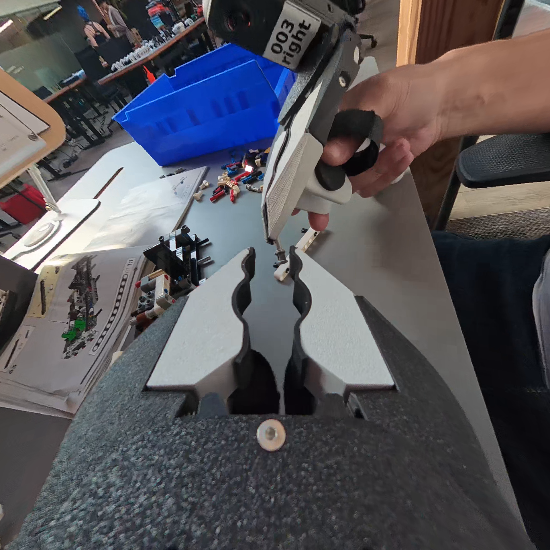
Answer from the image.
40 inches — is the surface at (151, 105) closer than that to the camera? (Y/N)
Y

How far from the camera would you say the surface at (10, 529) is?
Somewhere near 166 millimeters.

